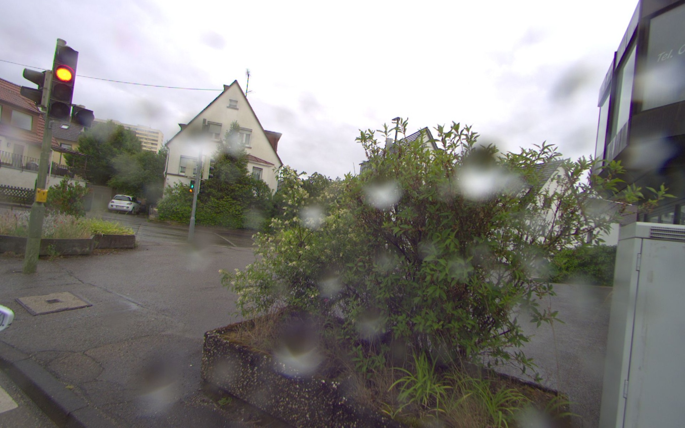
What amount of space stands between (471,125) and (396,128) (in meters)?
0.51

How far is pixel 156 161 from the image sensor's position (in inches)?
1198

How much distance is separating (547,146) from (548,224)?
24.0 inches

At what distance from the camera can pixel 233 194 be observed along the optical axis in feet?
80.7

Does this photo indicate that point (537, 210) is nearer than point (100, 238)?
Yes

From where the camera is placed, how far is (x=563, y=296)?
6.45 ft

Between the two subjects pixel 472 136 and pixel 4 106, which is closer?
pixel 472 136

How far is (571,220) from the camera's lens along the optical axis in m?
2.15

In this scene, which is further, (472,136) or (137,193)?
(137,193)

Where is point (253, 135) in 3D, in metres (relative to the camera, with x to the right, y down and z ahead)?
(-7.17, -6.71, 27.77)

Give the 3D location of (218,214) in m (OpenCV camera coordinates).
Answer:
(-8.61, -0.62, 24.25)

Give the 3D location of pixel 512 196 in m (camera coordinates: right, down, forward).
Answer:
(0.89, -0.14, 1.86)

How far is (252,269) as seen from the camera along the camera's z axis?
8.01 m

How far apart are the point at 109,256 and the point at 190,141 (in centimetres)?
2110

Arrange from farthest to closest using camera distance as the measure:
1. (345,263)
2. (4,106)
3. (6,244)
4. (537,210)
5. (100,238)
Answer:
(4,106), (100,238), (6,244), (345,263), (537,210)

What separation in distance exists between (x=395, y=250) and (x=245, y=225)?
23.2 meters

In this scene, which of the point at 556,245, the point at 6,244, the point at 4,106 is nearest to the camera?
the point at 556,245

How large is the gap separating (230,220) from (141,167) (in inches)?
428

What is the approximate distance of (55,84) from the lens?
17.3 feet

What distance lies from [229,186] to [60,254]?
18349mm

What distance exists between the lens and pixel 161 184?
29.8m

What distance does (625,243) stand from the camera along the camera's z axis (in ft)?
6.47

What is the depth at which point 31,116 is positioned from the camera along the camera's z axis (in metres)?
28.6
